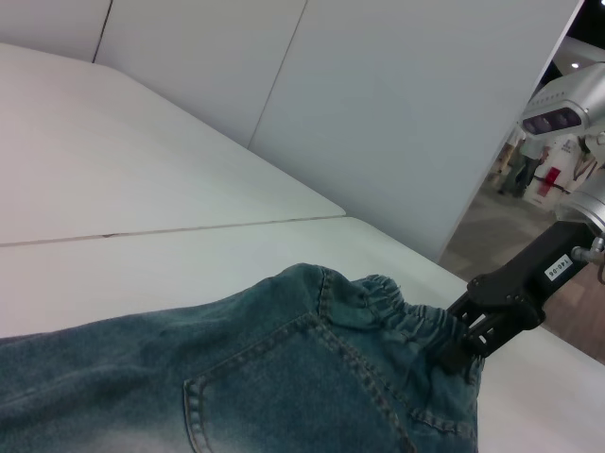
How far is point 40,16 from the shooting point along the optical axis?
39.84 inches

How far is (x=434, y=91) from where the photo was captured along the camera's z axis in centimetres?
85.3

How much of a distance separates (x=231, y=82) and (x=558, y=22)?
0.531 metres

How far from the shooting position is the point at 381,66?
0.888 meters

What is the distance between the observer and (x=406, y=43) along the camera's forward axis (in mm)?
866

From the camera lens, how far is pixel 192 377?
13.13 inches

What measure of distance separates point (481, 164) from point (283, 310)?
0.516 meters

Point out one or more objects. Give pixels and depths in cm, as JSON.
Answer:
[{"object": "waist", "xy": [397, 316], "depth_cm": 48.6}]

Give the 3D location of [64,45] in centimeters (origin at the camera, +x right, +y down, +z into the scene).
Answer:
(-43.2, -34.4, 108.7)

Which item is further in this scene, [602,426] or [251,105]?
[251,105]

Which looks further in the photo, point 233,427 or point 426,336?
point 426,336

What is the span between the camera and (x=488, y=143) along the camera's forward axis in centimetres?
82.5

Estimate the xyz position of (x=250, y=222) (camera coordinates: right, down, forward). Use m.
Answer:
(-0.054, -0.008, 0.664)

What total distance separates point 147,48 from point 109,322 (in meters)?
0.889

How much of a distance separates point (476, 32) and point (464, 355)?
0.537 meters

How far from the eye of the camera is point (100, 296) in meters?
0.400

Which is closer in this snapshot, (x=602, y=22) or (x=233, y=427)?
(x=233, y=427)

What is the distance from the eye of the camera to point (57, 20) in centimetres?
104.4
